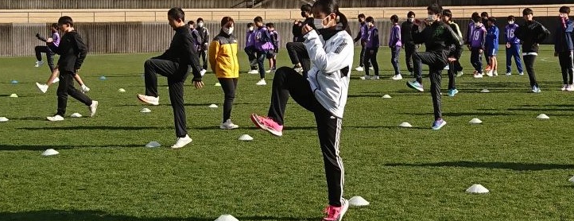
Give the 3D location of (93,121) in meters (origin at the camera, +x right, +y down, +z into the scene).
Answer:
(-3.15, 0.18, 16.28)

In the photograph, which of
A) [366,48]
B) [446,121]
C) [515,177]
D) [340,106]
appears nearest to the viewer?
[340,106]

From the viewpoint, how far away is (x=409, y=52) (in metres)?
26.5

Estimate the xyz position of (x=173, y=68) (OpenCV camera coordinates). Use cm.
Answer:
(-148, -55, 1314)

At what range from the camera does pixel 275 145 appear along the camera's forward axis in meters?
13.0

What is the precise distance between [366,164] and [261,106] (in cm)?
815

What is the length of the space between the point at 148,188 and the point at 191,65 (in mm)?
3512

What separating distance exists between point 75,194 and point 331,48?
10.1 ft

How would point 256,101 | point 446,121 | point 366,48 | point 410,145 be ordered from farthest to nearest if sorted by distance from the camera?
point 366,48 > point 256,101 > point 446,121 > point 410,145

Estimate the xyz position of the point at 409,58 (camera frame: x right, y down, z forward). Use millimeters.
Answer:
(3463, -1485, 28957)

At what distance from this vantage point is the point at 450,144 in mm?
13231

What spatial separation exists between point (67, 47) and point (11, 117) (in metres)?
2.19

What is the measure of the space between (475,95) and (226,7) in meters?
37.5

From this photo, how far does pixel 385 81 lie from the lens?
26.1 m

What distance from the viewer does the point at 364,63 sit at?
27568 millimetres

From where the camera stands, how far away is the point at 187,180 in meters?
10.3

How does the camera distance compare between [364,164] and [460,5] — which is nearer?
[364,164]

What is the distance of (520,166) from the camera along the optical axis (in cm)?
1122

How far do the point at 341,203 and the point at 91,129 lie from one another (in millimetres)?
7732

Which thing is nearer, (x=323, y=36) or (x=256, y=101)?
(x=323, y=36)

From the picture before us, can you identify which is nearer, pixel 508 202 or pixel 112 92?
pixel 508 202

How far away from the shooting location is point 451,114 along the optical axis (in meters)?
17.3

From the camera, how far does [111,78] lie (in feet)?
92.6
